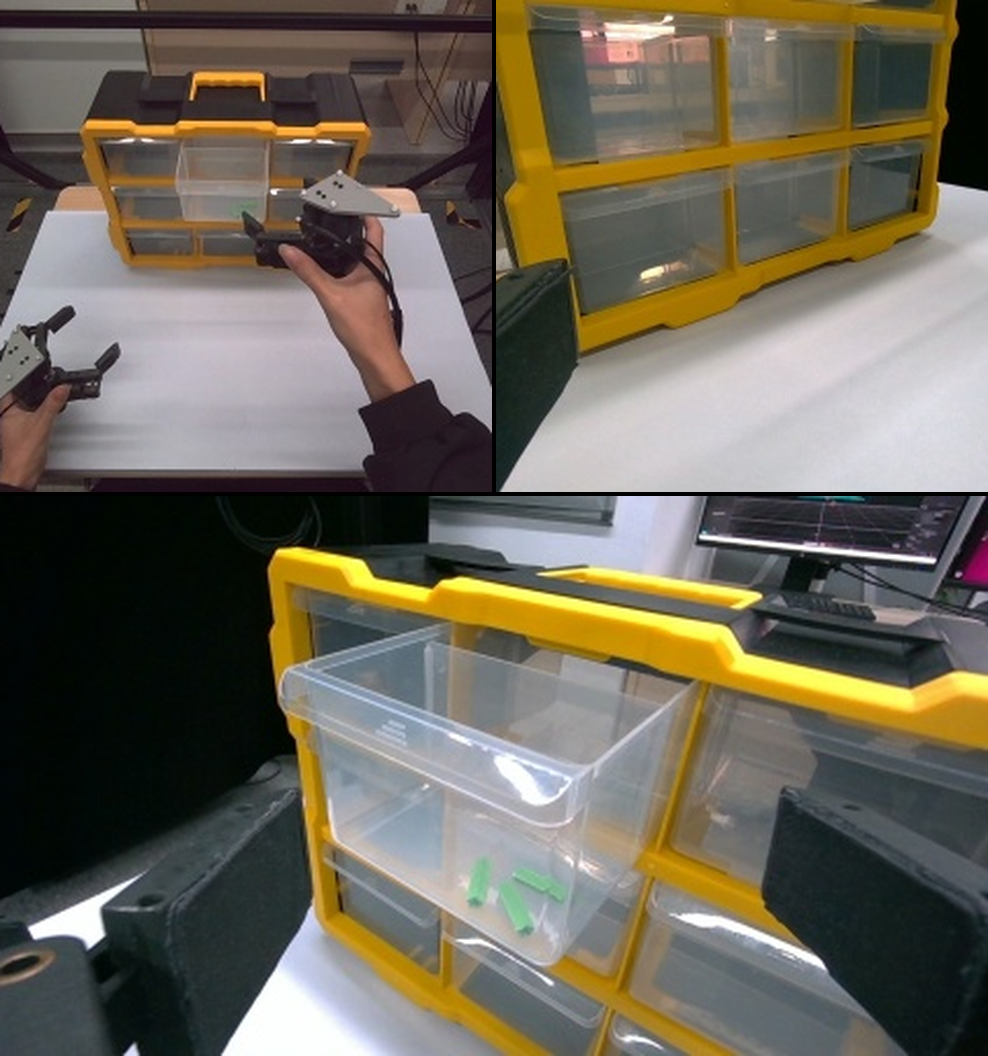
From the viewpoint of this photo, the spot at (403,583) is 11.3in away.
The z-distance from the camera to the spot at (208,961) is 2.6in.
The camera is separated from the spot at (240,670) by 54.4in.
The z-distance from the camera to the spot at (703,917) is 8.8in.
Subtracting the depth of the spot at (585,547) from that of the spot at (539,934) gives -44.1in.
